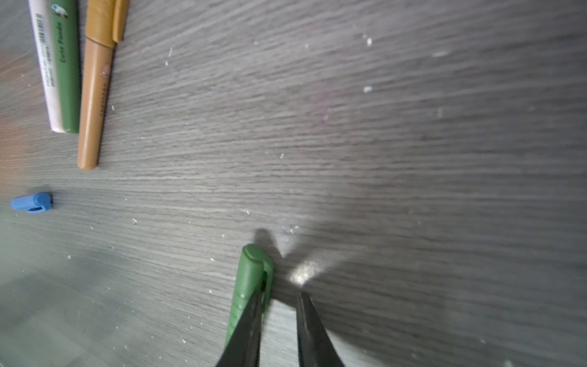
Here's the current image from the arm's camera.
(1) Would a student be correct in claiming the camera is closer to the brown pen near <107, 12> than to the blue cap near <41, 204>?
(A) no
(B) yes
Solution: (B) yes
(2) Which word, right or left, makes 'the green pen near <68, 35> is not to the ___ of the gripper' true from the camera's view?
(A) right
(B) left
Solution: (A) right
